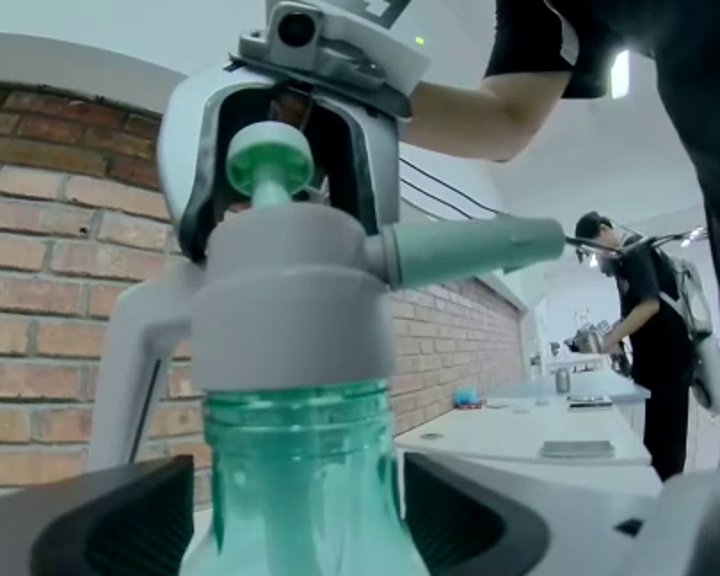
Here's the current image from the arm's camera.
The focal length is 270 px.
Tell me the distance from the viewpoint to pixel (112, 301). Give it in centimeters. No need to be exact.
28 centimeters

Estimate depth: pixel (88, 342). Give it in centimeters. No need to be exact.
24 centimeters

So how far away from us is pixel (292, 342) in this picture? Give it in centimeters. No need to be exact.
6 centimeters

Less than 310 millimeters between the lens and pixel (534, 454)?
no

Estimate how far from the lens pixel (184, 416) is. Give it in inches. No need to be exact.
12 inches

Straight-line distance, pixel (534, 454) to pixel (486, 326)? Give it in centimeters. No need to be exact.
129 centimeters

